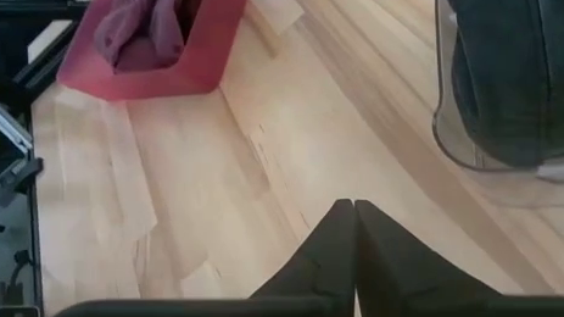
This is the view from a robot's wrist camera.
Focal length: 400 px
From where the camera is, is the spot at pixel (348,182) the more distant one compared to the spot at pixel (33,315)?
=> no
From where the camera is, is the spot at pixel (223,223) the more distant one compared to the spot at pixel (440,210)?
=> yes
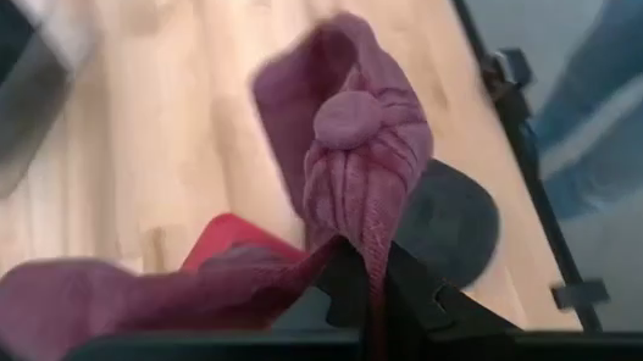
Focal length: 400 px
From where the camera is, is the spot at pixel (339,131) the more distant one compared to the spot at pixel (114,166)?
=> no
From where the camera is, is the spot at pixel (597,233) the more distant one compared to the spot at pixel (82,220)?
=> yes
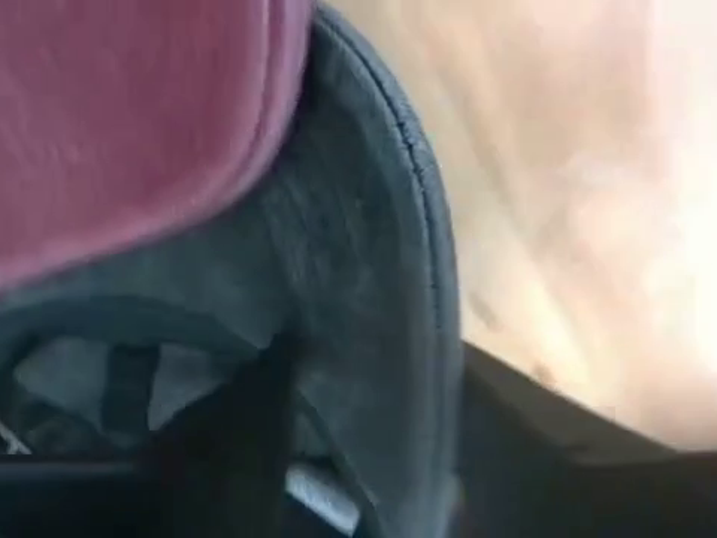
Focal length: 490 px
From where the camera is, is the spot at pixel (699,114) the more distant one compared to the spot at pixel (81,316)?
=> no
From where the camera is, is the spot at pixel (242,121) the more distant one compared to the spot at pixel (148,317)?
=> no
